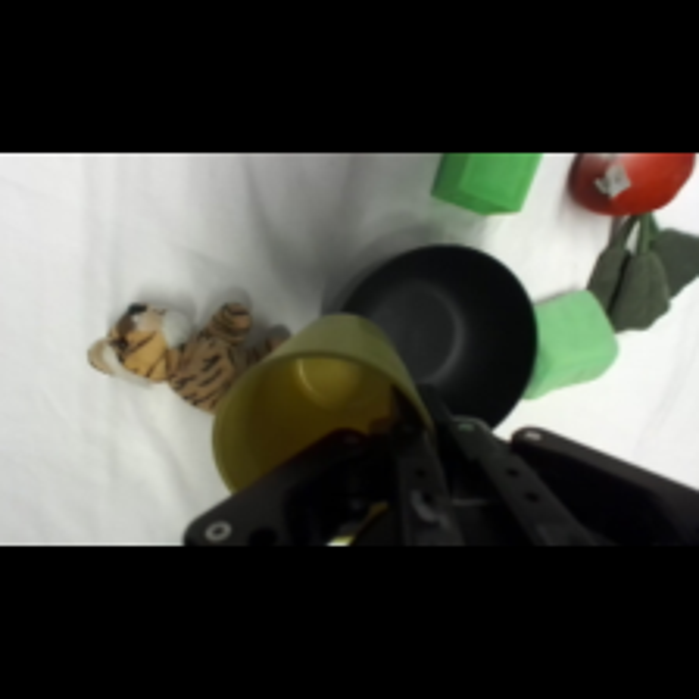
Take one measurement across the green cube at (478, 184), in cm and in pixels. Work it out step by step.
Actual span: about 7.3 cm
Endpoints: (435, 184), (532, 184)
Span in pixels = 532 - 435 = 97 px
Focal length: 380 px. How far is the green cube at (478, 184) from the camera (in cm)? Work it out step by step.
Distance from the camera = focal length * actual span / span in pixels = 380 * 7.3 / 97 = 28.6 cm
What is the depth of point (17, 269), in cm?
29.3
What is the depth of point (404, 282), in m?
0.336
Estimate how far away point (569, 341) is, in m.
0.351
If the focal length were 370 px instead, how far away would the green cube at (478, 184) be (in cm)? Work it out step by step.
Distance from the camera = focal length * actual span / span in pixels = 370 * 7.3 / 97 = 27.8 cm
